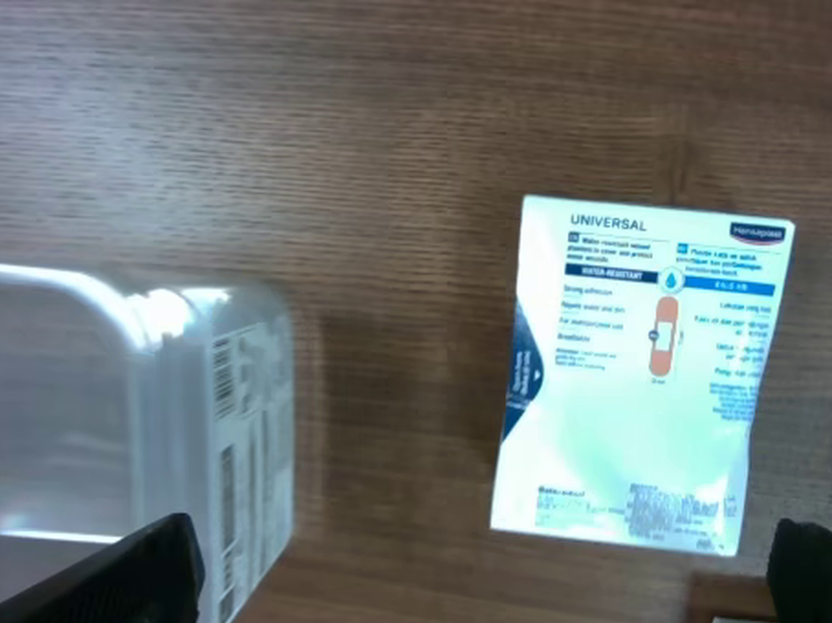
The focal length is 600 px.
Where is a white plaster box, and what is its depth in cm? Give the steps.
Pixel: (644, 374)
Opposite edges: (621, 543), (659, 207)
Span in pixels = sqrt((659 - 621)^2 + (543 - 207)^2) = 338 px
True span ≈ 10.6 cm
Depth = focal length * true span / span in pixels = 600 * 10.6 / 338 = 18.8 cm
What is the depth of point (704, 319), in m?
0.176
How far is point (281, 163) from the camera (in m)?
0.216
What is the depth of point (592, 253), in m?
0.176
